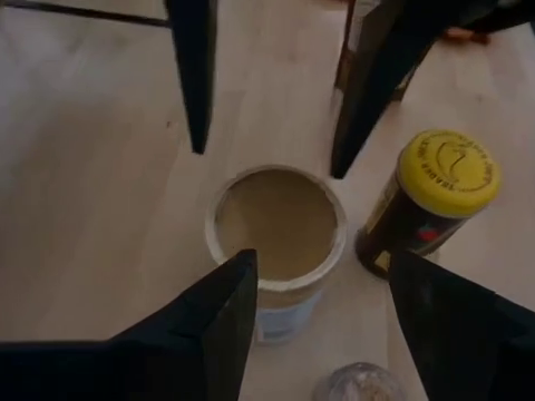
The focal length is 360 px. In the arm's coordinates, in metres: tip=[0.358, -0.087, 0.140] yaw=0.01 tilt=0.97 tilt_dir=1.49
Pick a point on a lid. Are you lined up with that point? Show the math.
Lid: at (275, 226)
Where the gripper would land, going straight down: (279, 364)
Error right in the image ≈ -0.013 m
Error up in the image ≈ 0.039 m
Image right, in the arm's axes = (cos(yaw), sin(yaw)) = (cos(0.01), sin(0.01)) = (1.000, 0.010)
Image up, in the arm's axes = (-sin(yaw), cos(yaw)) = (-0.010, 1.000)
Move = error right · image right + error up · image up = -0.013 · (1.000, 0.010) + 0.039 · (-0.010, 1.000) = (-0.013, 0.039) m
New position = tip + move = (0.358, -0.087) + (-0.013, 0.039) = (0.345, -0.048) m
Length of the move = √((-0.013)² + 0.039²) = 0.041 m
Lined up (within 0.02 m)? 0.041 ≥ 0.02, so no
